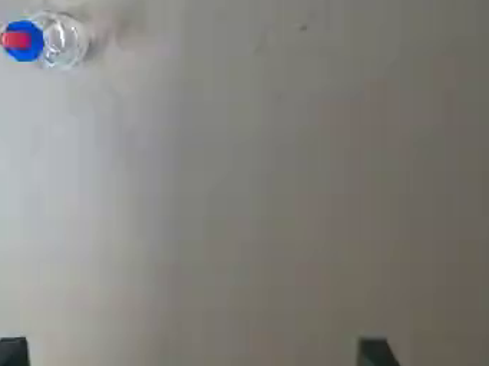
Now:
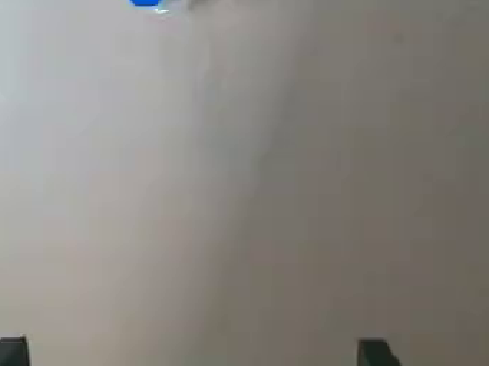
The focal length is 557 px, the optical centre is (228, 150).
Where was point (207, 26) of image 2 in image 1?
[102, 73]
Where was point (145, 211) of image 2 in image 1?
[85, 241]
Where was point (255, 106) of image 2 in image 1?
[157, 132]
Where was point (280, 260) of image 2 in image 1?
[209, 263]
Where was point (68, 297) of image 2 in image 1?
[35, 332]
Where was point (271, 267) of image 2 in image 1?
[204, 271]
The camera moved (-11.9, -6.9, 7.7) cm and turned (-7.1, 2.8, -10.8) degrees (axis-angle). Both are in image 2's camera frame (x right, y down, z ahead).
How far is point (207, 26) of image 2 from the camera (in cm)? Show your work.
In image 1: (102, 73)
Lens distortion: small
With the camera's turn undone = (102, 73) rotated by (7.1, -2.8, 10.8) degrees = (93, -26)
Shift in x = 93 - 207 = -114 px
Pixels from centre = 93 - 228 = -135 px
Depth = (focal length * move right - pixels from centre * move ahead) / shift = (557 * (-11.9) - (-135) * 7.7) / (-114) = (-6628.3 - (-1039.5)) / (-114) = -5588.8 / (-114) = 49.0 cm
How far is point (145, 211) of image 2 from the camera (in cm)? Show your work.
In image 1: (85, 241)
Lens distortion: small
With the camera's turn undone = (85, 241) rotated by (7.1, -2.8, 10.8) degrees = (49, 141)
Shift in x = 49 - 145 = -96 px
Pixels from centre = 49 - 228 = -179 px
Depth = (focal length * move right - pixels from centre * move ahead) / shift = (557 * (-11.9) - (-179) * 7.7) / (-96) = (-6628.3 - (-1378.3)) / (-96) = -5250 / (-96) = 54.7 cm
